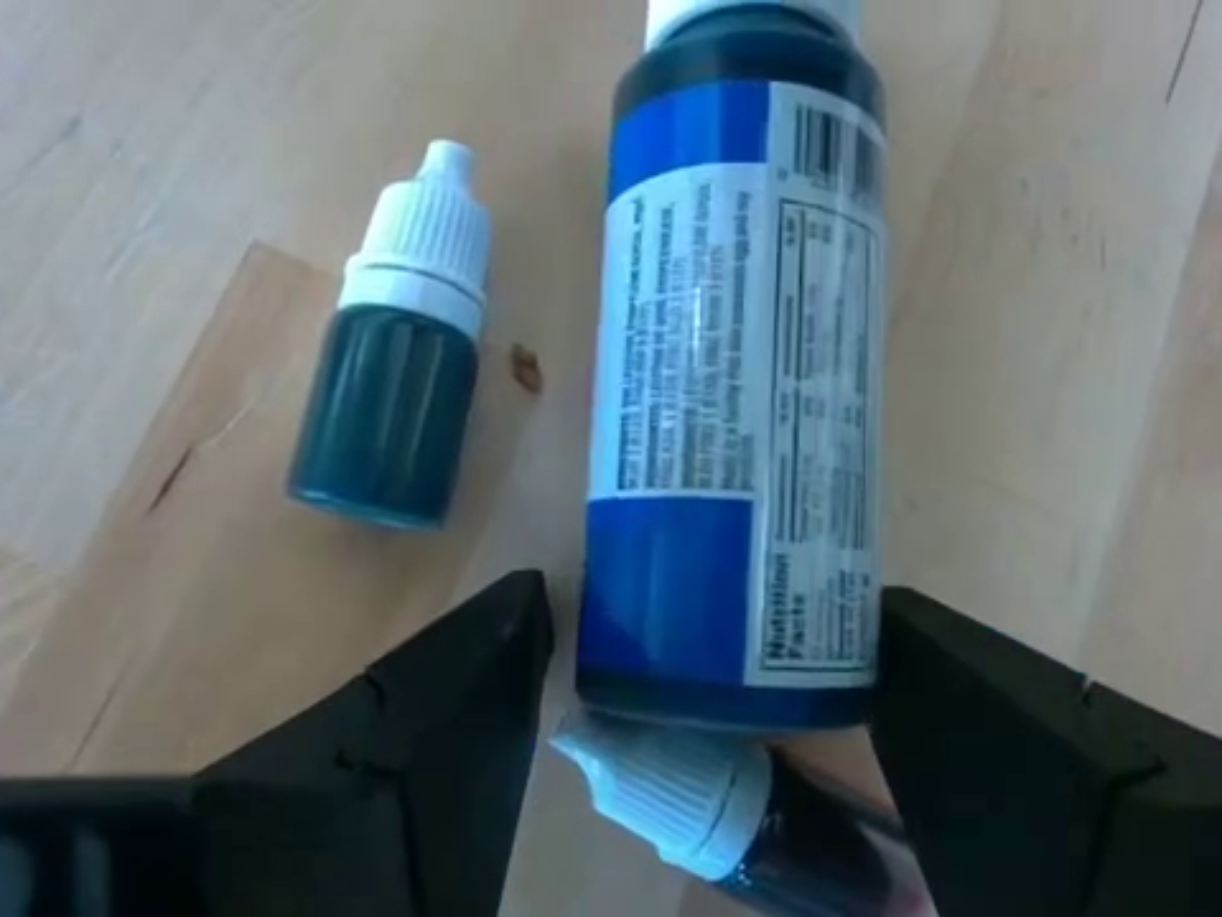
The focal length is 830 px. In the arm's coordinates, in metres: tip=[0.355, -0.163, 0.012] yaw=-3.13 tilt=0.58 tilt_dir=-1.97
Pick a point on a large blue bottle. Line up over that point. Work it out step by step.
Large blue bottle: at (734, 383)
Spot straight below the gripper: (701, 610)
Error right in the image ≈ -0.008 m (as if seen from straight overhead; perspective puts the point's pixel right of the landing spot)
Error up in the image ≈ 0.022 m
Image right, in the arm's axes = (cos(yaw), sin(yaw)) = (cos(-3.13), sin(-3.13)) = (-1.000, -0.012)
Image up, in the arm's axes = (-sin(yaw), cos(yaw)) = (0.012, -1.000)
Move = error right × image right + error up × image up = -0.008 × (-1.000, -0.012) + 0.022 × (0.012, -1.000) = (0.008, -0.022) m
New position = tip + move = (0.355, -0.163) + (0.008, -0.022) = (0.363, -0.185) m
Distance to move = √(0.008² + (-0.022)²) = 0.023 m
Lined up to begin with (within 0.02 m)? 0.023 ≥ 0.02, so no
